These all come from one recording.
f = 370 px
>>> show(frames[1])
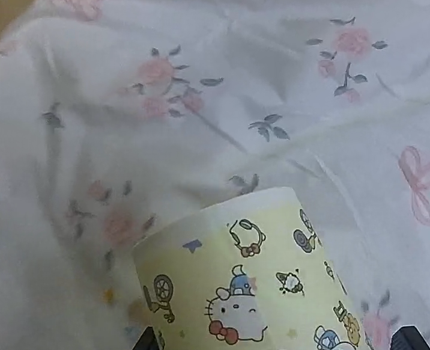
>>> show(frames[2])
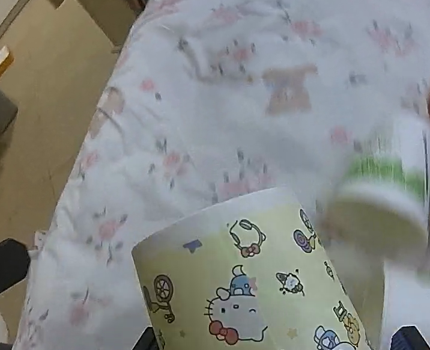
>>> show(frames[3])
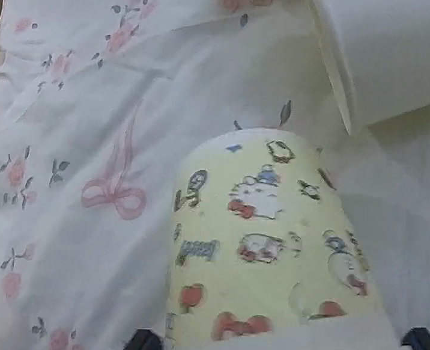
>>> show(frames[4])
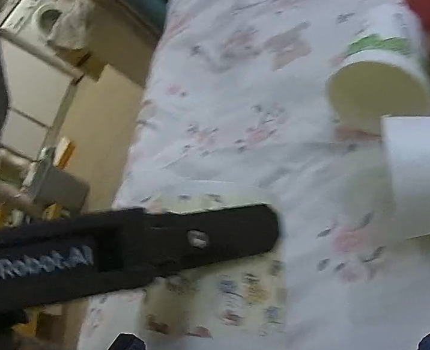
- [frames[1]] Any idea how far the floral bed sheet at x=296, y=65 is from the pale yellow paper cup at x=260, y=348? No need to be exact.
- About 17 cm
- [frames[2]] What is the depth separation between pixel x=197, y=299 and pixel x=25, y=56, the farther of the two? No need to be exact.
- About 162 cm
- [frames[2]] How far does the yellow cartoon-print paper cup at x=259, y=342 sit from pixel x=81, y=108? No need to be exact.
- About 128 cm
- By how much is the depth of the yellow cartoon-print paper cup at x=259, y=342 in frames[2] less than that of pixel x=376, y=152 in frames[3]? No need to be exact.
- 5 cm
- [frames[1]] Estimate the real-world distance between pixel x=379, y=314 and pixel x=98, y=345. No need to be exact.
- About 15 cm
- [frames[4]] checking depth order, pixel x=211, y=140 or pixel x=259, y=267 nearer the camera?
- Pixel x=259, y=267
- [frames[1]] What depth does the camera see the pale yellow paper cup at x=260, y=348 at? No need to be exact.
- About 7 cm
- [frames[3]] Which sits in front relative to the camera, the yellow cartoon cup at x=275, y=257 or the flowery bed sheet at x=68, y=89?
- The yellow cartoon cup
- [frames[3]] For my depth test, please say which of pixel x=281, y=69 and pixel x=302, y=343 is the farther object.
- Pixel x=281, y=69
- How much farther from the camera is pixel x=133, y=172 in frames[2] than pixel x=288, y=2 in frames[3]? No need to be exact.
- 19 cm
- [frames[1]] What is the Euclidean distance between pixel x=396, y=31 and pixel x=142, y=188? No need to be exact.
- About 19 cm
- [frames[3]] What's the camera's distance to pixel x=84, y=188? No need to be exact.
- About 21 cm
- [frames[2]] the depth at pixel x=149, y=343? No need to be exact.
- About 10 cm
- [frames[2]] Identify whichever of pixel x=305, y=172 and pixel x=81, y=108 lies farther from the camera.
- Pixel x=81, y=108
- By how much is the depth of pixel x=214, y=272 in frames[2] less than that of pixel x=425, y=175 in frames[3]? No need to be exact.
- 3 cm
